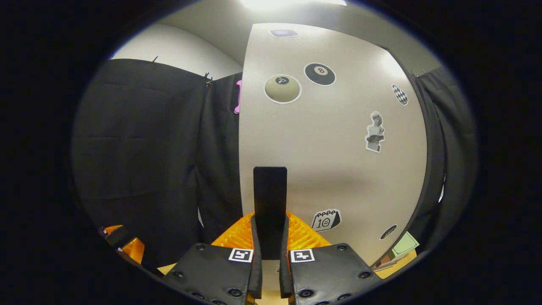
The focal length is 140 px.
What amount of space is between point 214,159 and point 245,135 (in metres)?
0.390

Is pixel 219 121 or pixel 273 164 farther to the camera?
pixel 219 121

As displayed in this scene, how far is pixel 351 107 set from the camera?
14.4 centimetres

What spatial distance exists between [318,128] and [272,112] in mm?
56

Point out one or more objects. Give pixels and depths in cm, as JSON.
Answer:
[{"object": "cabinet door", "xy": [338, 148], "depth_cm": 14.5}]

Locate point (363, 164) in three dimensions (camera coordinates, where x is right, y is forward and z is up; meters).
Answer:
(0.118, 0.145, -0.013)

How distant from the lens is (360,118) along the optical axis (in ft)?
0.471

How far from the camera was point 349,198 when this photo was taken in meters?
0.146

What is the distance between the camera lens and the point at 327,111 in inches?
5.68

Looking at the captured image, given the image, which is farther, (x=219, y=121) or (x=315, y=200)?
(x=219, y=121)

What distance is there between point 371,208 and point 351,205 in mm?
42

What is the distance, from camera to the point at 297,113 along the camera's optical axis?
145 mm

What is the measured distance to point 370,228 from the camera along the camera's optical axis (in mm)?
143

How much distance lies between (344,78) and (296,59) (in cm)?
7.5

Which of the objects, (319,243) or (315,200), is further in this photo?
(315,200)

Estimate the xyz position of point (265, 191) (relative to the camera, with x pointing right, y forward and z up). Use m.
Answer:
(-0.005, 0.112, -0.034)

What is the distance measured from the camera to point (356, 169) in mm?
145

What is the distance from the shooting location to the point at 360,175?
14.5cm
